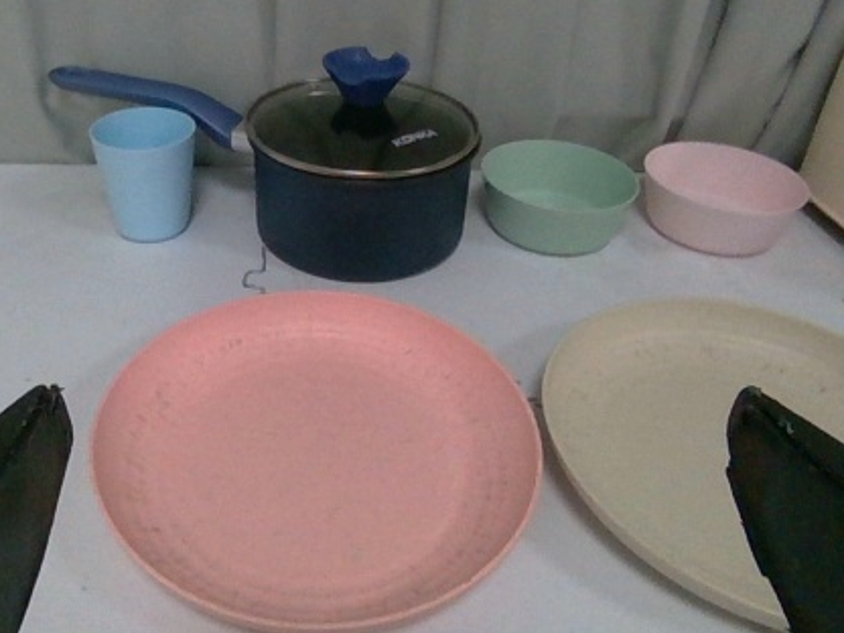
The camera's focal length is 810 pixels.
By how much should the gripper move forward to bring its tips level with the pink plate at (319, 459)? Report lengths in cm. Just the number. 23.3
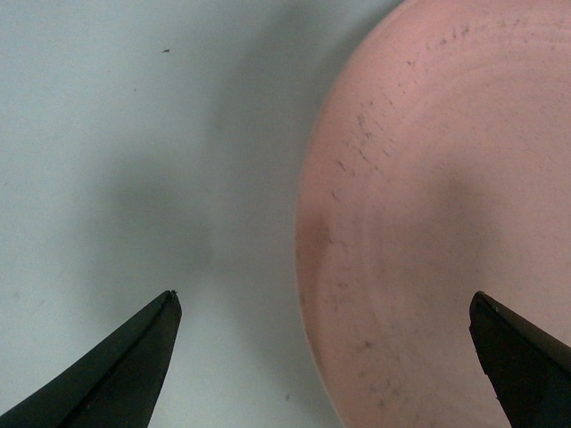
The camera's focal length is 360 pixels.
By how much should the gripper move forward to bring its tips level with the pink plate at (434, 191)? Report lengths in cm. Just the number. 4.8
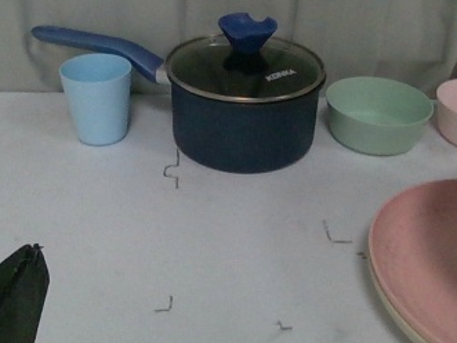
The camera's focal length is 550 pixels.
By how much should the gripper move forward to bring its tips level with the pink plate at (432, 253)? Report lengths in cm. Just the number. 26.7
